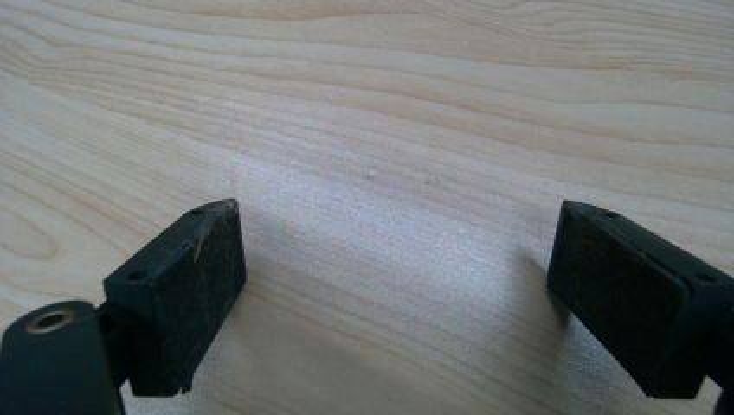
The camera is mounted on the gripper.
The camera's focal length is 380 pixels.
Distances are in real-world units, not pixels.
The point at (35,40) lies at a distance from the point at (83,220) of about 9 cm.
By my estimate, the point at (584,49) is 14 cm from the camera.
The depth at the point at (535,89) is 13 cm.
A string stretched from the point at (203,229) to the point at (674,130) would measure 15 cm.
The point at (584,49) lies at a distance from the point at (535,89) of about 3 cm.
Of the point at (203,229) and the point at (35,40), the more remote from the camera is the point at (35,40).
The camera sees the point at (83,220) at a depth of 11 cm.
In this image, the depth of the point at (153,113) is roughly 13 cm.
